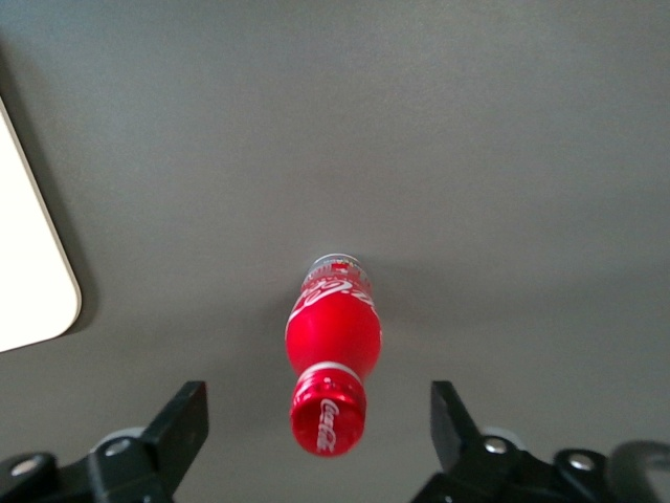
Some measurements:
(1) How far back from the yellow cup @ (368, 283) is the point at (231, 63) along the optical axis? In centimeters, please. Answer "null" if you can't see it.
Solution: null
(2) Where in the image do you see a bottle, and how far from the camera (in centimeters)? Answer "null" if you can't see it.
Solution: (333, 341), 18 centimetres
